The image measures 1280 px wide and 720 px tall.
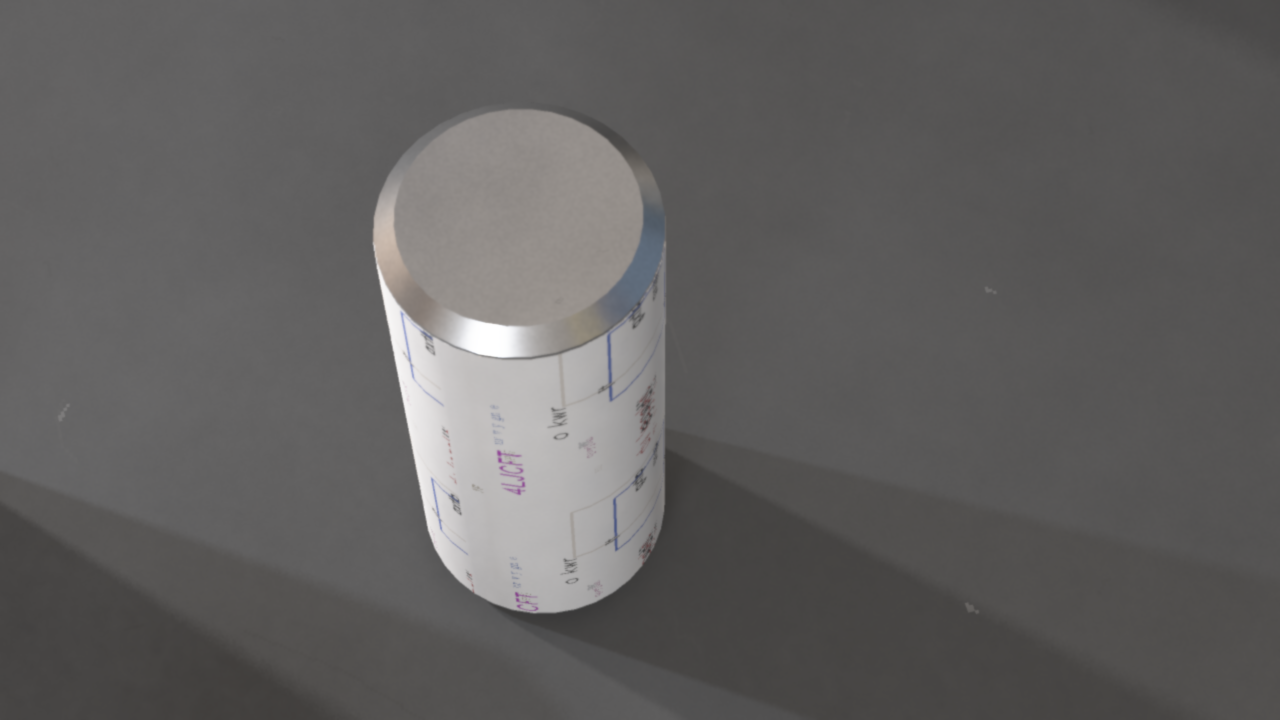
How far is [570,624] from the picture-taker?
0.597 m

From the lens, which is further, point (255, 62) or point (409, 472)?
point (255, 62)

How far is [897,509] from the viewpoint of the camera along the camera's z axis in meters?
0.608

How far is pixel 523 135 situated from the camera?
1.628 feet

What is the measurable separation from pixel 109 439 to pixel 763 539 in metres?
0.150

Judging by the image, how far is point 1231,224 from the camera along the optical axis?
0.640 metres

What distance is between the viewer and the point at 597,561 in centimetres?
57.4

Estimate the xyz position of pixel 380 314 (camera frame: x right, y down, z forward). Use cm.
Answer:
(-6.0, -1.1, 63.1)

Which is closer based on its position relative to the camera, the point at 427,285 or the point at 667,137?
the point at 427,285

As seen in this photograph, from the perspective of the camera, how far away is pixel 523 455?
1.700 feet

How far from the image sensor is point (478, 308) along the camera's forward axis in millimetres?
480

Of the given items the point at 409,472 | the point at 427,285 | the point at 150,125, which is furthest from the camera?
the point at 150,125

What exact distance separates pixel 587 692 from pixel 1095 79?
0.198 m

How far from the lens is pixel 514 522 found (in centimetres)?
54.8

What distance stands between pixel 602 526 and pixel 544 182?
0.312 ft

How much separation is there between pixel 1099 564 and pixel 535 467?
147 mm

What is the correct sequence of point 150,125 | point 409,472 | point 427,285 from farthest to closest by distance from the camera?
point 150,125, point 409,472, point 427,285

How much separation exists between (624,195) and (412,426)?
79 millimetres

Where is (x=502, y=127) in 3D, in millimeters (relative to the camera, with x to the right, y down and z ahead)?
(-25, -43, 497)

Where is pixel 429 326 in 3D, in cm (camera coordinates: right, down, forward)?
(-3.7, -0.6, 48.3)

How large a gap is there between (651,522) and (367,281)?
3.89 inches

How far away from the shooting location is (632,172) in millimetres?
493
